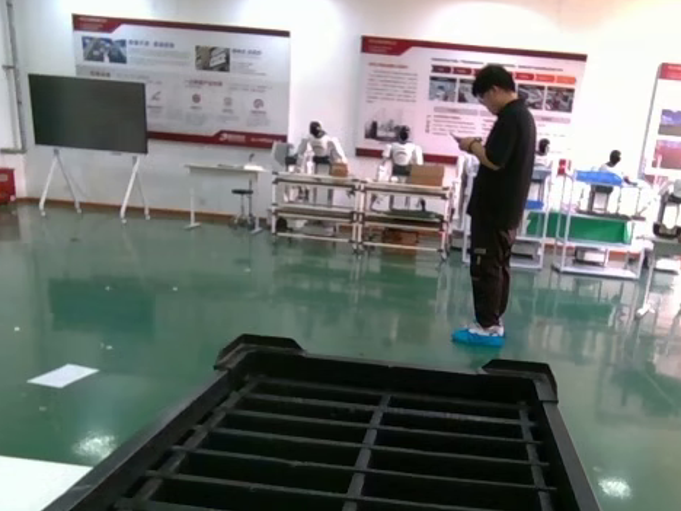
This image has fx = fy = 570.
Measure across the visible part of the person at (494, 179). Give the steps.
Actual size ≈ 161.0 cm
Edge pixels: (493, 344), (496, 64)
Size in pixels = sqrt((496 - 493)^2 + (344 - 64)^2) = 280 px
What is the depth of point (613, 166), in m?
6.068
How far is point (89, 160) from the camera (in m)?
6.551
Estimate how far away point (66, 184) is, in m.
6.696
